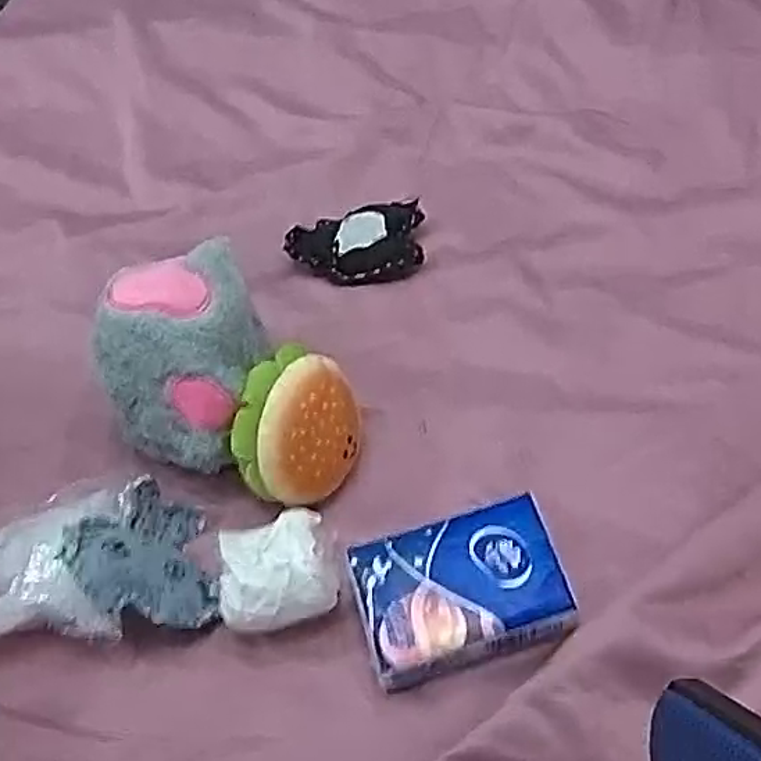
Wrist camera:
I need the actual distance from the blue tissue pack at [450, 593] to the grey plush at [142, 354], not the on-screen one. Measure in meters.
They're about 0.148 m apart.
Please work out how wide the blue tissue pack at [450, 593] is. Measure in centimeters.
7.2 cm wide.
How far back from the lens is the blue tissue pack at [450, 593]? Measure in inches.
That's 13.9 in.
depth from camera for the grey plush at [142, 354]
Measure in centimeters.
About 39.6 cm.
